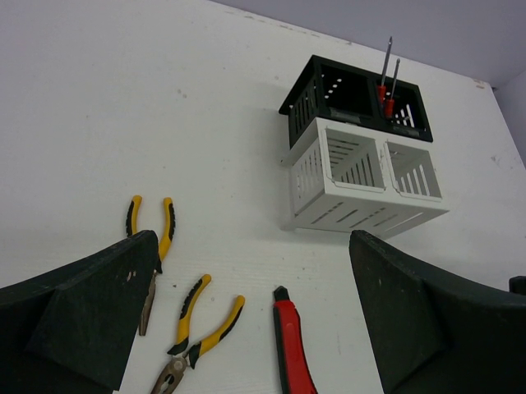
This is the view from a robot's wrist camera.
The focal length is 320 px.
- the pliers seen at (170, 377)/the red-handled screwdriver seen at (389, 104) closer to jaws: The pliers
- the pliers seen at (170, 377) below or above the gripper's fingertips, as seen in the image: Below
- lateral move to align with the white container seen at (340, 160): Right 11 centimeters
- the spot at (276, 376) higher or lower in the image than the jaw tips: Lower
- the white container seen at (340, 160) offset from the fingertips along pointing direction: 25 centimeters
